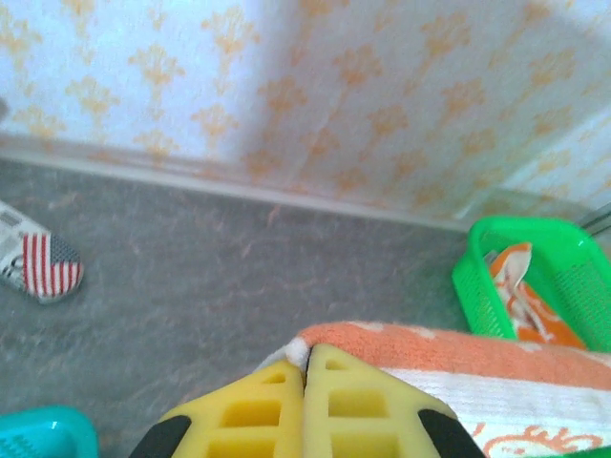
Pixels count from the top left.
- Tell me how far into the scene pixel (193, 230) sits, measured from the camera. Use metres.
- 0.502 metres
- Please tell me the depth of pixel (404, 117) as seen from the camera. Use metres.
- 0.485 metres
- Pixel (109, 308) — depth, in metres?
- 0.422 metres
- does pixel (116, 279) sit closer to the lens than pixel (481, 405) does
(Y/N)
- N
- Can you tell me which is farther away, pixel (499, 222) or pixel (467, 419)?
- pixel (499, 222)
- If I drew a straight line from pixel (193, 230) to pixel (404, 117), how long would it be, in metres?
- 0.314 metres
